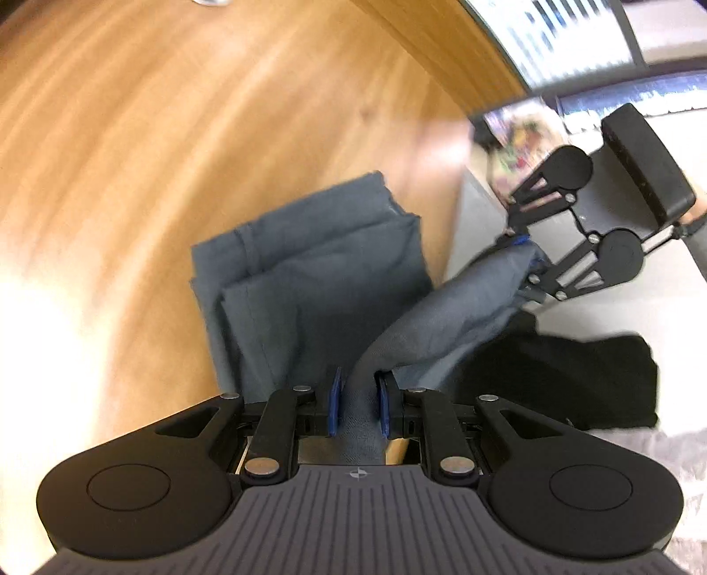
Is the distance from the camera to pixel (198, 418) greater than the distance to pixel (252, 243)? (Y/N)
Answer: N.
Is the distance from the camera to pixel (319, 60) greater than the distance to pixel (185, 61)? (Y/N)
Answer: Y.
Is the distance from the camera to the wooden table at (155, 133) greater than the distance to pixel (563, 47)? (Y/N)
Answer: N.
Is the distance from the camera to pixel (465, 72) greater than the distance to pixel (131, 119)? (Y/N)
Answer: Y.
